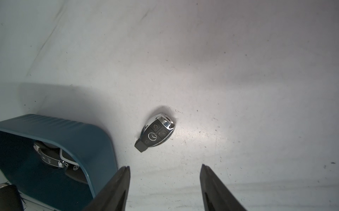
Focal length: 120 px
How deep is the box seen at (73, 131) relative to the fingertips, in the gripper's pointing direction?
The box seen at (73, 131): 7.7cm.

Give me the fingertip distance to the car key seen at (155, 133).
Close to 7.1cm.

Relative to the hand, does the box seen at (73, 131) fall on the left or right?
The answer is left.

